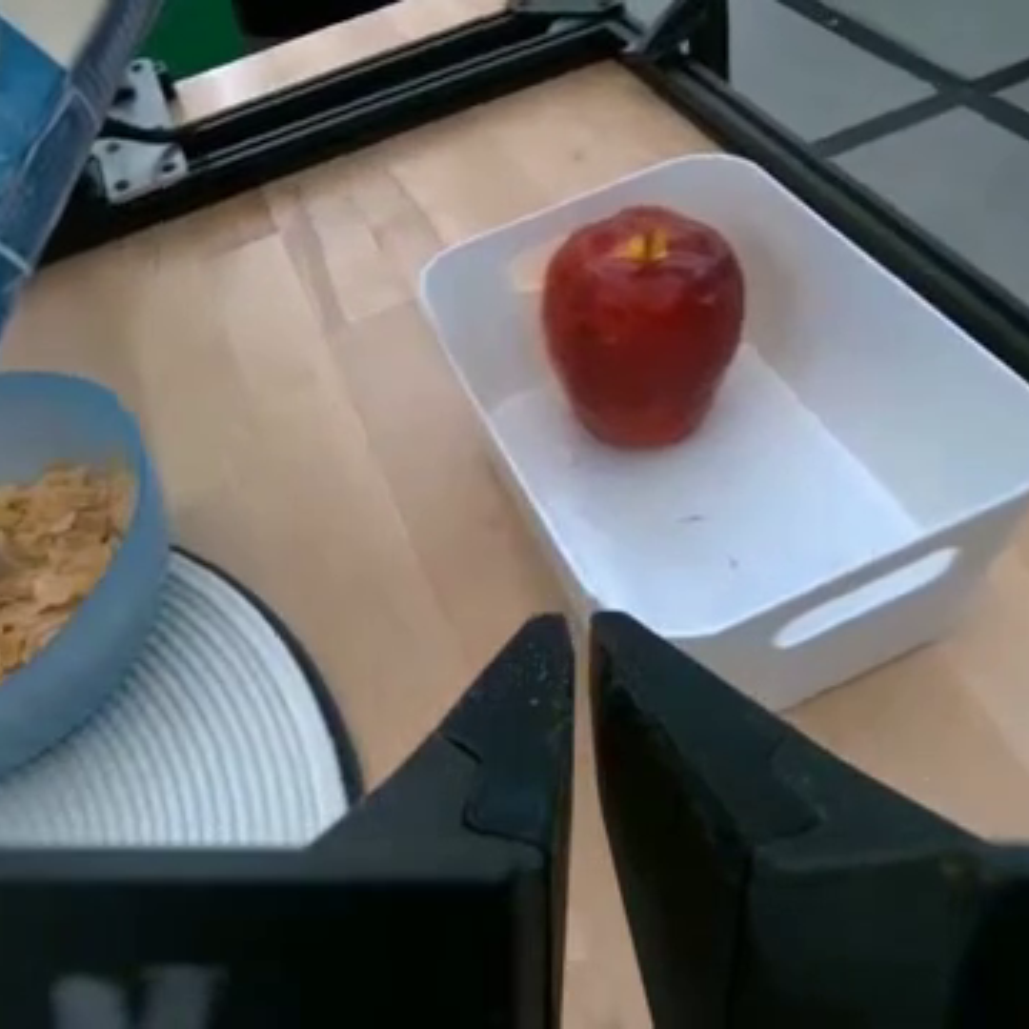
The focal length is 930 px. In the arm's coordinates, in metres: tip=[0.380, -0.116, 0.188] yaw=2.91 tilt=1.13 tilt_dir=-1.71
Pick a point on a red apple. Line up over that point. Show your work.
Red apple: at (644, 275)
Spot straight below the gripper: below the picture
Gap right in the picture ≈ 0.029 m
Gap up in the picture ≈ 0.216 m
Picture right, in the arm's axes = (cos(yaw), sin(yaw)) = (cos(2.91), sin(2.91)) = (-0.973, 0.230)
Picture up, in the arm's axes = (-sin(yaw), cos(yaw)) = (-0.230, -0.973)
Move = gap right × picture right + gap up × picture up = 0.029 × (-0.973, 0.230) + 0.216 × (-0.230, -0.973) = (-0.078, -0.203) m
New position = tip + move = (0.380, -0.116) + (-0.078, -0.203) = (0.302, -0.319) m
Length of the move = √((-0.078)² + (-0.203)²) = 0.217 m
Lined up before moving (within 0.02 m)? 0.217 ≥ 0.02, so no
